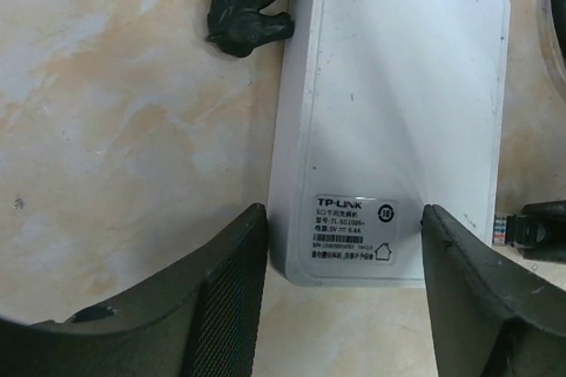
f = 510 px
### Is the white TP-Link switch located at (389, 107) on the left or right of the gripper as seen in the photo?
Right, I think.

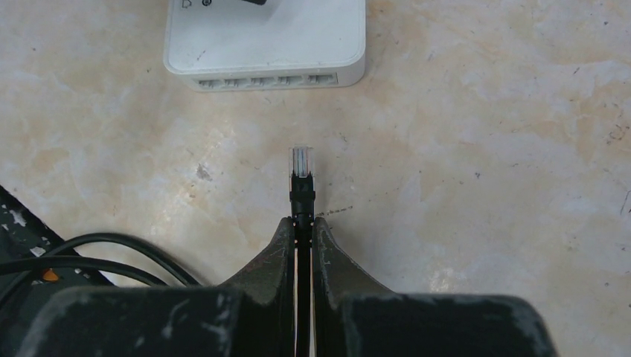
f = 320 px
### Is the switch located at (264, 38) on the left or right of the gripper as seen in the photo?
Left, I think.

